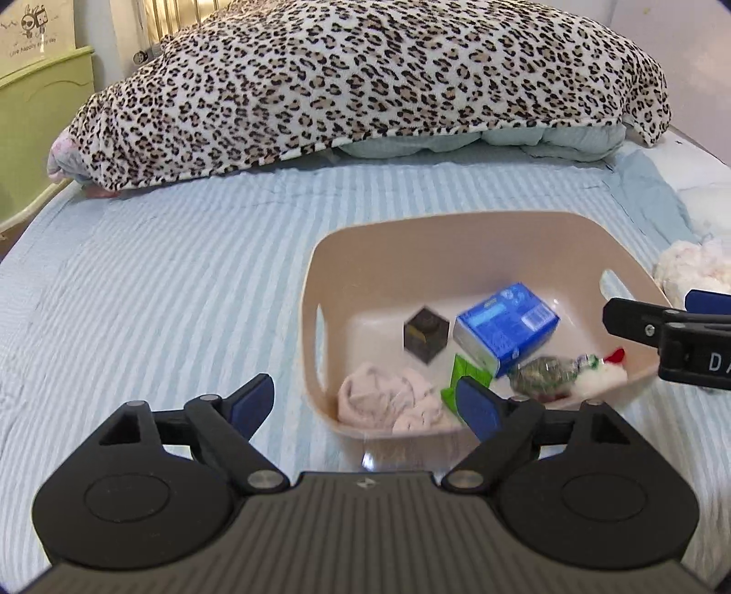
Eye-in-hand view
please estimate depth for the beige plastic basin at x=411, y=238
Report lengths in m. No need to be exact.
0.32 metres.
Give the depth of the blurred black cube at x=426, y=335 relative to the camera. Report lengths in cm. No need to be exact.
31 centimetres.
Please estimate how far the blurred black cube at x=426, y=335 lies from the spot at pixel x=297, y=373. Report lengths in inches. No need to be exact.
5 inches.
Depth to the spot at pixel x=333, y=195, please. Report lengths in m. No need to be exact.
0.55 metres.
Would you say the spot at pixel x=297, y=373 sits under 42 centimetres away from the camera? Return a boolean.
True
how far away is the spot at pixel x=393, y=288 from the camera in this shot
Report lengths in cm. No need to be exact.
35 centimetres.
